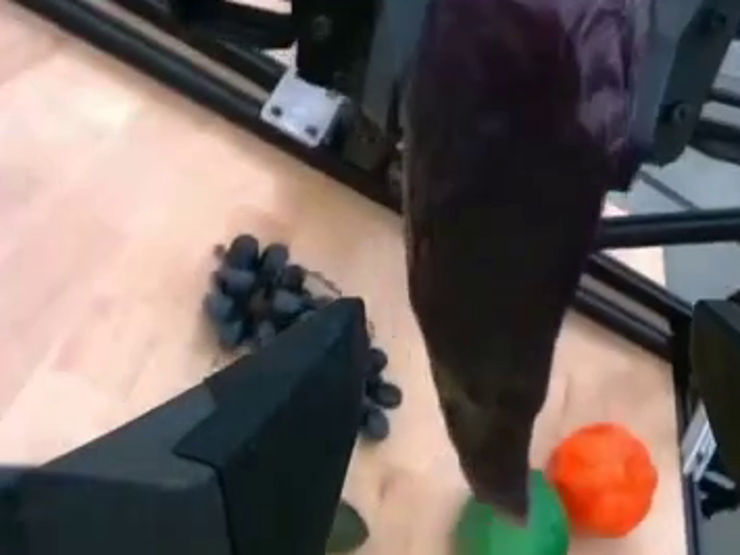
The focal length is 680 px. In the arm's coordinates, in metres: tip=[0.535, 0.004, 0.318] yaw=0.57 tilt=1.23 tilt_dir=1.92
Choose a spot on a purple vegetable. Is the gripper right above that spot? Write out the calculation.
Purple vegetable: at (522, 153)
Where the gripper would land: (526, 337)
Gap right in the image: about -0.019 m
Gap up in the image: about 0.007 m
Image right, in the arm's axes = (cos(yaw), sin(yaw)) = (cos(0.57), sin(0.57)) = (0.842, 0.540)
Image up, in the arm's axes = (-sin(yaw), cos(yaw)) = (-0.540, 0.842)
Move = gap right * image right + gap up * image up = -0.019 * (0.842, 0.540) + 0.007 * (-0.540, 0.842) = (-0.020, -0.004) m
Target = tip + move = (0.535, 0.004) + (-0.020, -0.004) = (0.515, 0.000) m
Length of the move = sqrt((-0.020)^2 + (-0.004)^2) = 0.02040 m
Lined up (within 0.02 m)? 0.02040 >= 0.02, so no
